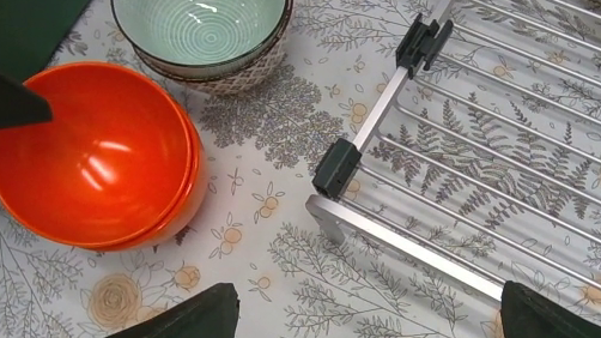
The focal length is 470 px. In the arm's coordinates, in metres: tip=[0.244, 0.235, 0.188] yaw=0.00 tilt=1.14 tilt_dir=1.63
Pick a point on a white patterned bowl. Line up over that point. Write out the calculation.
White patterned bowl: at (236, 76)
Where the gripper would land: (401, 329)
Error right in the image: about -0.101 m
Error up in the image: about 0.156 m
Image right, in the arm's axes = (cos(yaw), sin(yaw)) = (cos(0.00), sin(0.00)) = (1.000, 0.000)
Image up, in the arm's axes = (-sin(yaw), cos(yaw)) = (0.000, 1.000)
Move = error right * image right + error up * image up = -0.101 * (1.000, 0.000) + 0.156 * (0.000, 1.000) = (-0.101, 0.156) m
Goal = tip + move = (0.244, 0.235) + (-0.101, 0.156) = (0.143, 0.391) m
Length of the move = sqrt((-0.101)^2 + 0.156^2) = 0.186 m
Already lined up (within 0.02 m)? 0.186 >= 0.02, so no
